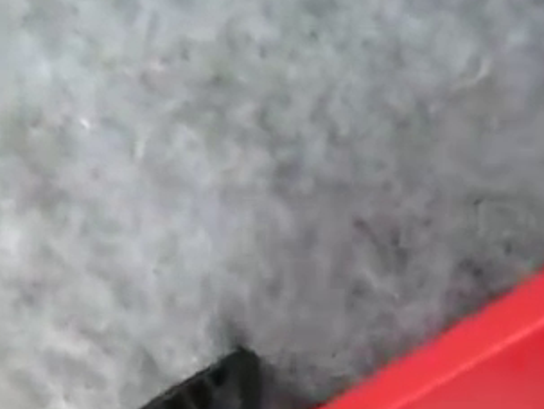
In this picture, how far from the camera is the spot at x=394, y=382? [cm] Roughly 11.1 cm.
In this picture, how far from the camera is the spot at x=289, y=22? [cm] Approximately 9.4 cm.
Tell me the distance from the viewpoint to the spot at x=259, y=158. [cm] Somewhere near 10.2 cm.
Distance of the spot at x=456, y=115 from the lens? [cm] About 9.8 cm from the camera.
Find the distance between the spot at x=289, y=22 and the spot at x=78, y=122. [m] I'd say 0.030 m.
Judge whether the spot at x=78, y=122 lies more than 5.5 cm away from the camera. yes
